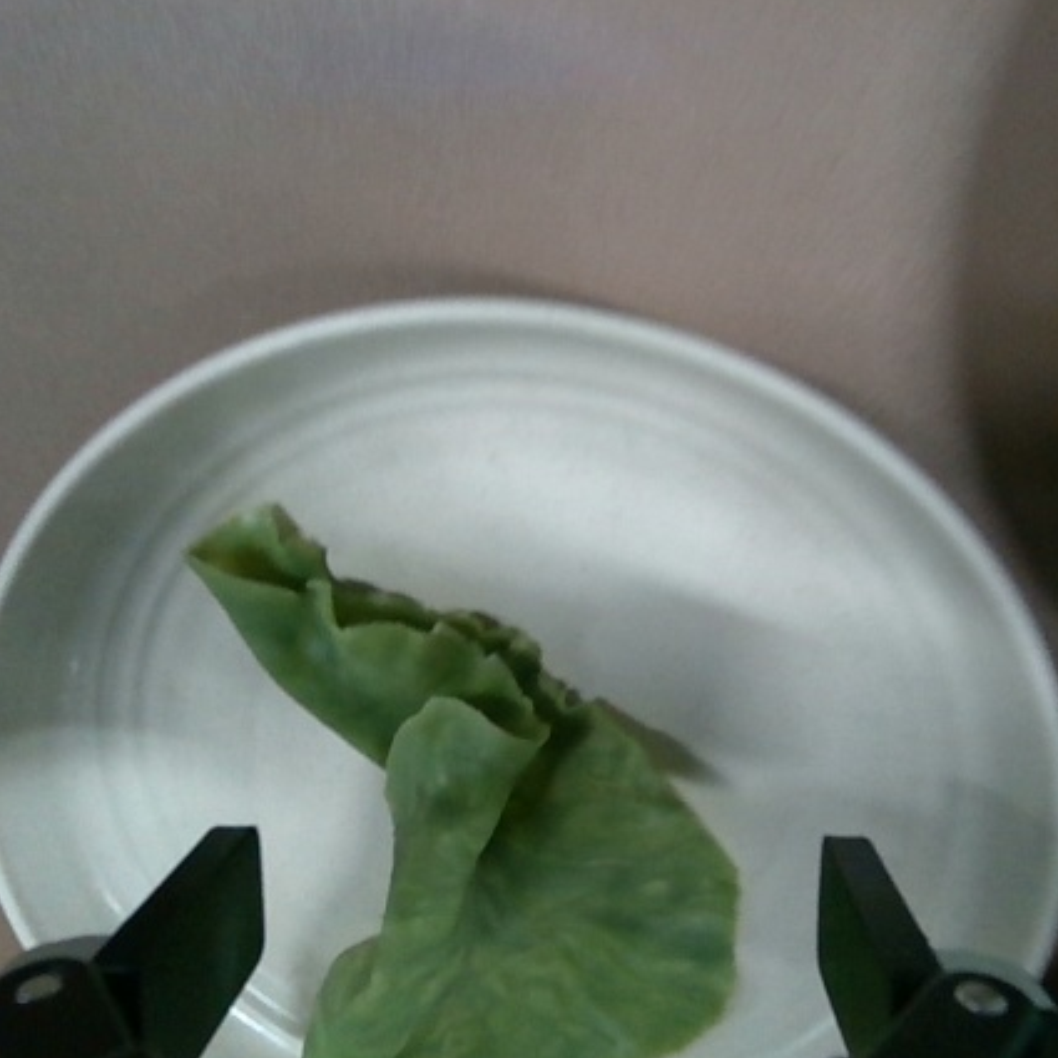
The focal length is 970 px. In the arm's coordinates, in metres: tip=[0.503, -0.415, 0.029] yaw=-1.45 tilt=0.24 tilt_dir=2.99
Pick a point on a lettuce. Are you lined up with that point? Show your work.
Lettuce: at (553, 944)
Spot straight below the gripper: (552, 827)
Offset right in the image ~ 0.000 m
Offset up in the image ~ -0.028 m
Image right, in the arm's axes = (cos(yaw), sin(yaw)) = (cos(-1.45), sin(-1.45)) = (0.121, -0.993)
Image up, in the arm's axes = (-sin(yaw), cos(yaw)) = (0.993, 0.121)
Move = offset right * image right + offset up * image up = 0.000 * (0.121, -0.993) + (-0.028) * (0.993, 0.121) = (-0.028, -0.003) m
New position = tip + move = (0.503, -0.415) + (-0.028, -0.003) = (0.475, -0.418) m
Distance to move = sqrt((-0.028)**2 + (-0.003)**2) = 0.028 m
Lined up (within 0.02 m)? 0.028 >= 0.02, so no
